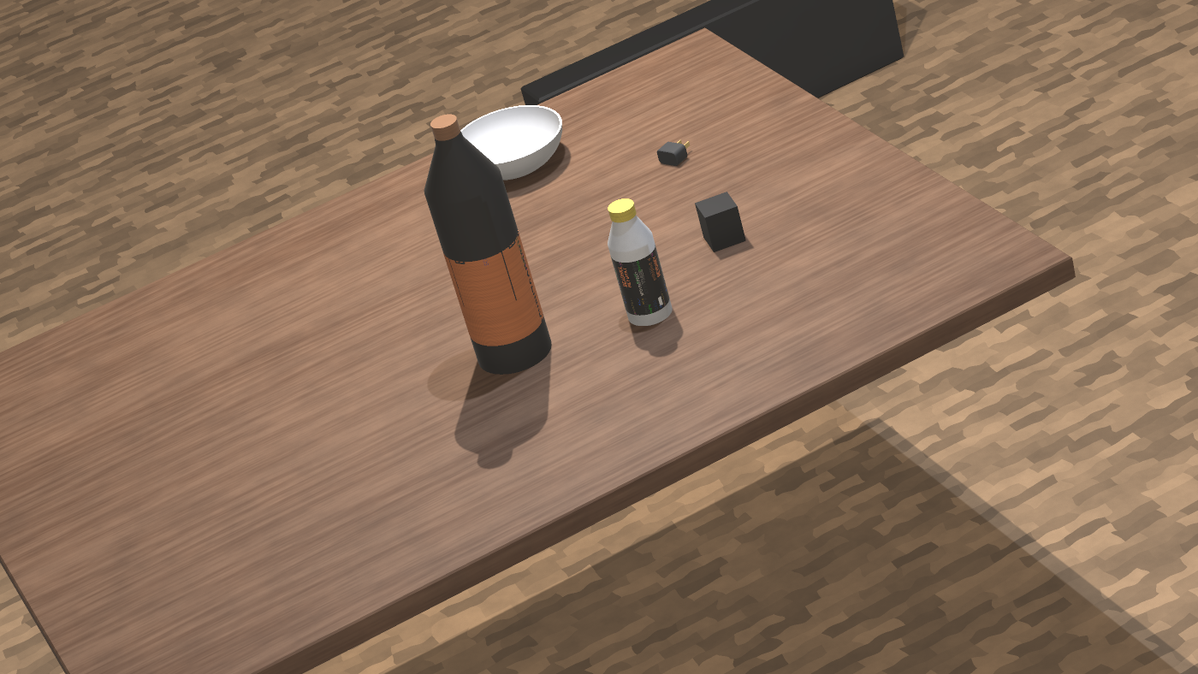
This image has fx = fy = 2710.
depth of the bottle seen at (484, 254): 3.0 m
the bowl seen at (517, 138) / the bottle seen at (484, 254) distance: 0.6 m
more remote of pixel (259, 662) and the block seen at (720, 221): the block seen at (720, 221)
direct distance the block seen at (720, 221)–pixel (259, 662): 0.8 m
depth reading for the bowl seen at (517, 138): 3.5 m
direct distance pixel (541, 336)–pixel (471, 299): 0.1 m
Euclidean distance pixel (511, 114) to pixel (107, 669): 1.1 m
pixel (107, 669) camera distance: 2.8 m
